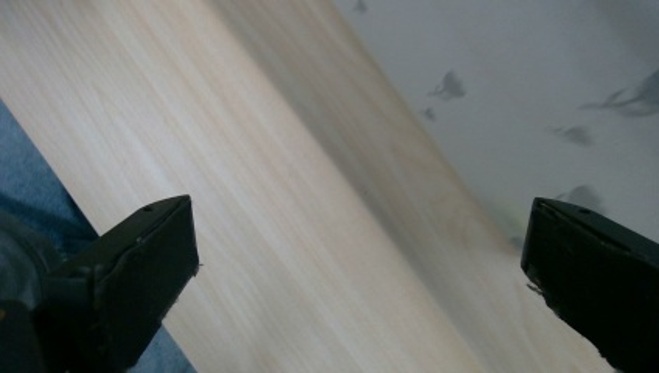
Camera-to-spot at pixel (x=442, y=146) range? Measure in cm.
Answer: 27.7
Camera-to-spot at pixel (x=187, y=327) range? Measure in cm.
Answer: 27.4
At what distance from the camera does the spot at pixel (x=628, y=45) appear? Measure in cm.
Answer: 11.6
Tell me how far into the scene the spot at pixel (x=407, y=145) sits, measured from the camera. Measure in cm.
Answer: 29.4
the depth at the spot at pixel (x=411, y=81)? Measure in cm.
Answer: 25.3
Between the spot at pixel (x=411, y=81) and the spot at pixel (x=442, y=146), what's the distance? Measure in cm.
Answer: 6.1
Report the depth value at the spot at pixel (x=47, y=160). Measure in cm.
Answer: 27.7
